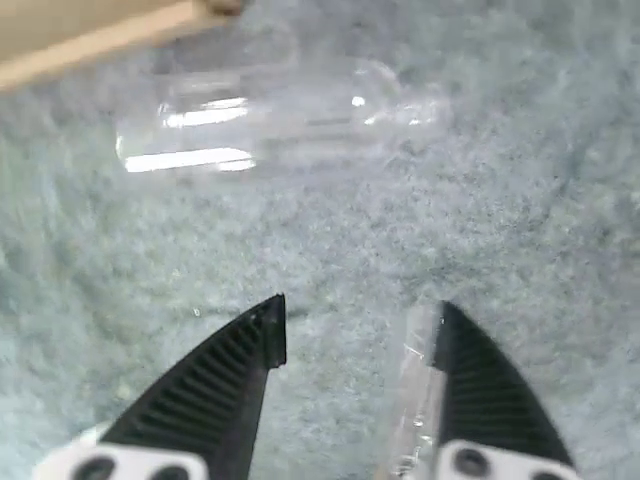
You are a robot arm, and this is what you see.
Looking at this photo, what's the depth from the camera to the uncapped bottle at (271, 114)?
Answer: Roughly 18.8 centimetres.
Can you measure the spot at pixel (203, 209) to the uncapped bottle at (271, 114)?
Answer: Just about 5.3 centimetres.
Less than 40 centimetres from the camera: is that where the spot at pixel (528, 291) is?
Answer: Yes.
